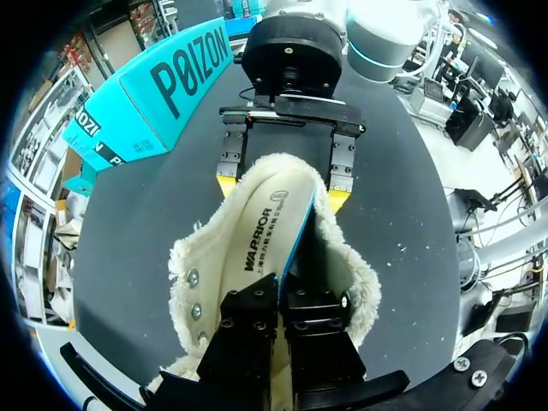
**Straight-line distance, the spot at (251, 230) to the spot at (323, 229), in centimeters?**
5 centimeters

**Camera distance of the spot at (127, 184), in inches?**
8 inches

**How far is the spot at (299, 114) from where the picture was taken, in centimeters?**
13 centimeters

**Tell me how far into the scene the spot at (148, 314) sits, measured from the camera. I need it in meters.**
0.14 meters

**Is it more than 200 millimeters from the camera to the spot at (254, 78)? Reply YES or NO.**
NO

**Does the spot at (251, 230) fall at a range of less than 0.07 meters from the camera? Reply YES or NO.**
NO

